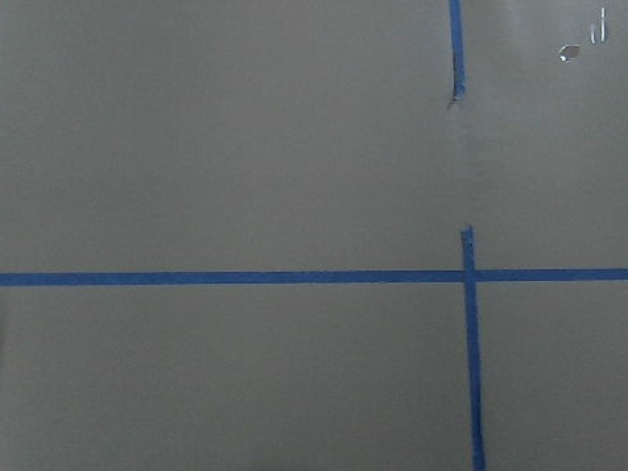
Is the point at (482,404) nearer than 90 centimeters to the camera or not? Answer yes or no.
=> yes
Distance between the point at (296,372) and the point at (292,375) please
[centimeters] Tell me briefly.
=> Close to 0.3 centimeters.
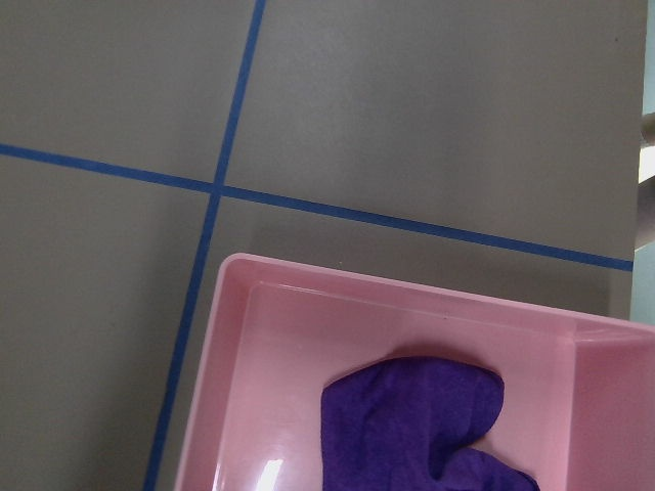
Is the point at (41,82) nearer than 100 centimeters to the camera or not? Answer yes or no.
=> yes
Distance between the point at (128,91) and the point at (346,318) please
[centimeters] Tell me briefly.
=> Close to 30.4 centimeters.
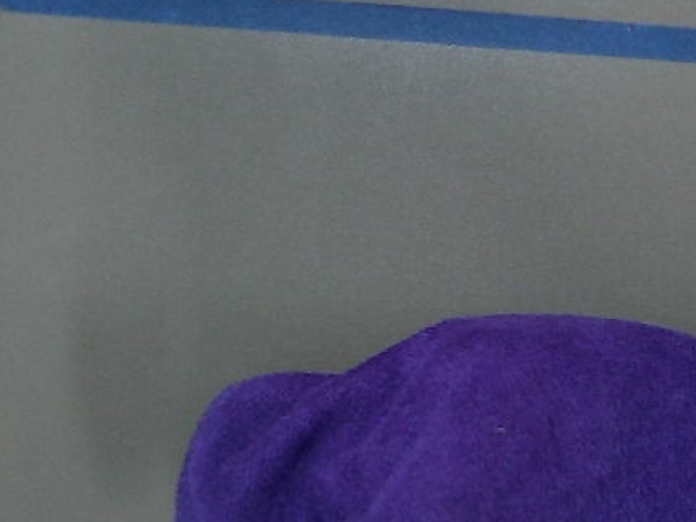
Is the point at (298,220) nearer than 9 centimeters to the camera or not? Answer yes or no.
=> no
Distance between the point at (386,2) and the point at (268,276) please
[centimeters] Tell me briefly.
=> Close to 8.5 centimeters.
